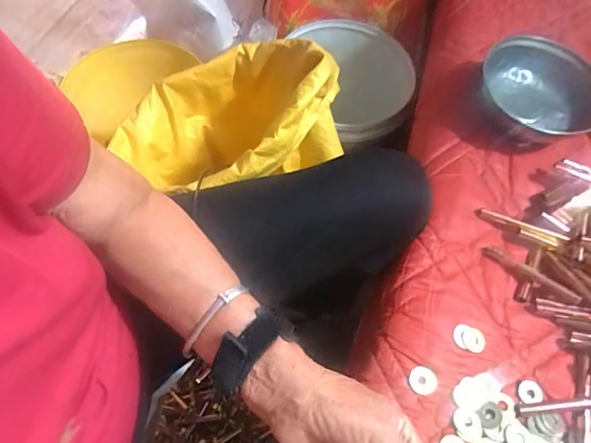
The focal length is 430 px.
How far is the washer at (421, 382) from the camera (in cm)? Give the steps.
Opposite edges: (407, 380), (438, 380)
True size: about 2.7 cm
Size in the image = 438 - 407 = 31 px
Distance from the camera = focal length * true size / size in the image = 430 * 2.7 / 31 = 37.5 cm
